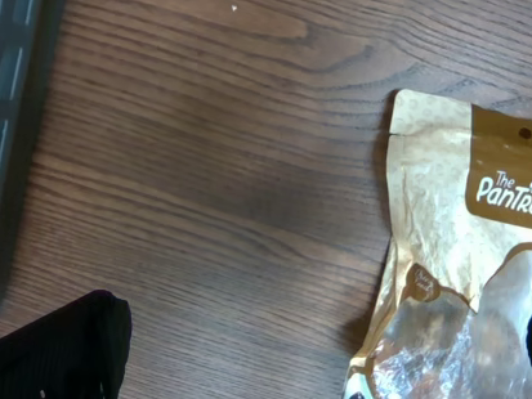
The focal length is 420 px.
aim check on the brown snack pouch, tolerance 0.05 m
(a) No
(b) Yes
(a) No
What depth would a depth sensor at the camera report for the brown snack pouch?
(a) 1.038 m
(b) 0.486 m
(c) 2.217 m
(d) 0.227 m
(d) 0.227 m
